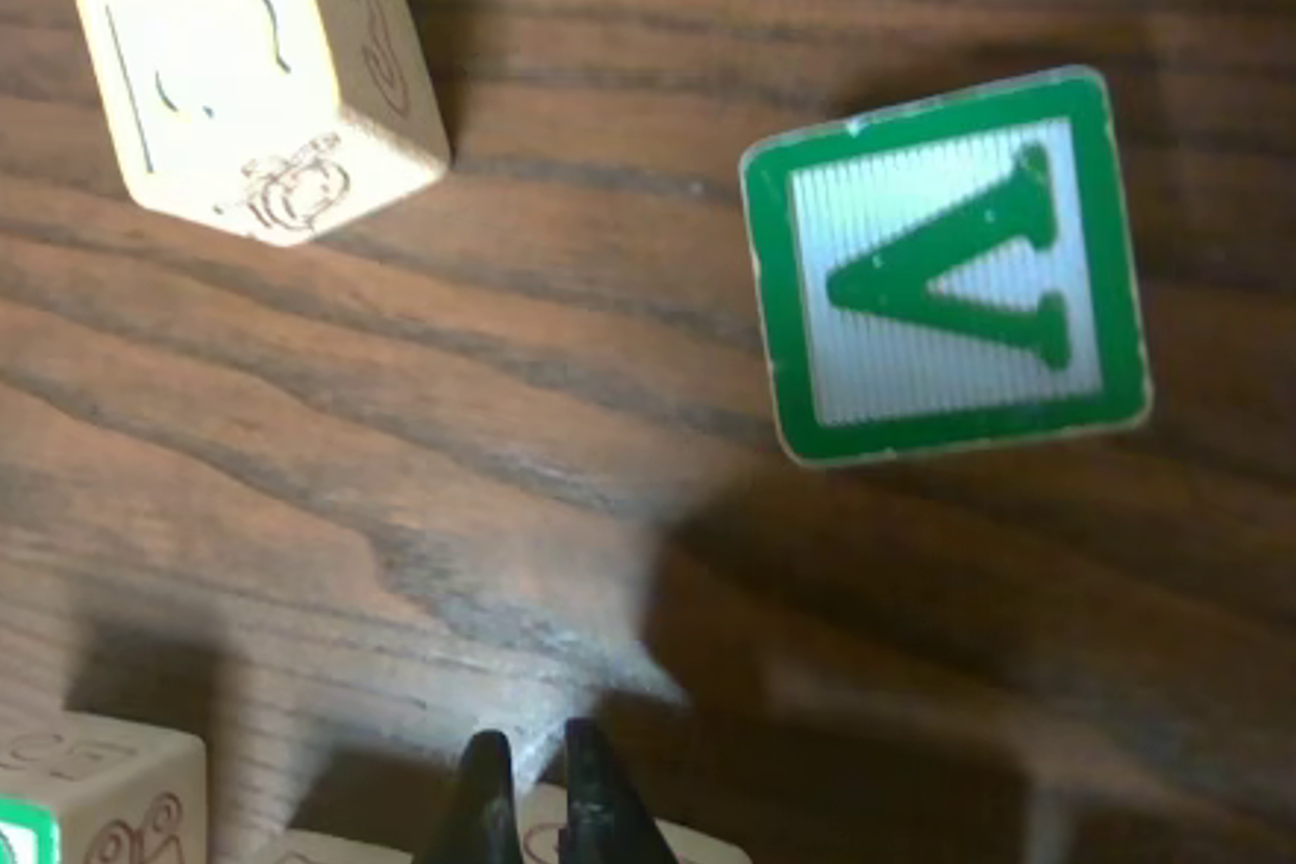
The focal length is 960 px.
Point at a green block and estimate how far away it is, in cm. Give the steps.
Pixel: (936, 204)
Opposite edges: (920, 105), (971, 445)
Size in the image = √((971 − 920)² + (445 − 105)²) = 344 px
Physical size ≈ 2.9 cm
Distance from the camera = focal length × physical size ÷ size in the image = 960 × 2.9 ÷ 344 = 8.1 cm
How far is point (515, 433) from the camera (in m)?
0.127
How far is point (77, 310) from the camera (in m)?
0.152
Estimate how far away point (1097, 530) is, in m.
0.104
